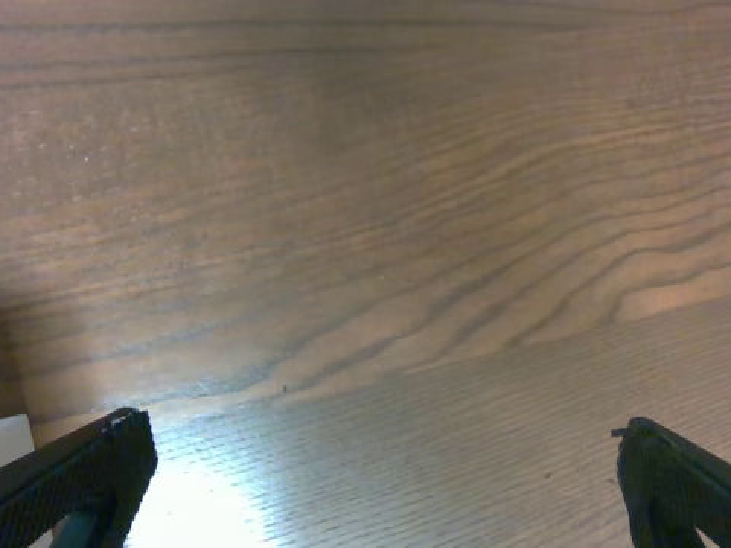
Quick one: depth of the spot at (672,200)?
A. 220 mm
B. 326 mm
B. 326 mm

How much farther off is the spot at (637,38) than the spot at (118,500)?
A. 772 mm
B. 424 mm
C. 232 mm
C. 232 mm

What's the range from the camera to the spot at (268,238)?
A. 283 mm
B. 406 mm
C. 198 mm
A. 283 mm

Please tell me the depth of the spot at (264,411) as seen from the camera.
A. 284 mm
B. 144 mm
A. 284 mm

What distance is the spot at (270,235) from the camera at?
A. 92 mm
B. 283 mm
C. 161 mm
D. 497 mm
B. 283 mm

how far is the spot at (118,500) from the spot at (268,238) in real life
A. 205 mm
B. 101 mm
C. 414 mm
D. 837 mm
A. 205 mm

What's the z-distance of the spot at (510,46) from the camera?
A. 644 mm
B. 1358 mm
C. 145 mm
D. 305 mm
D. 305 mm

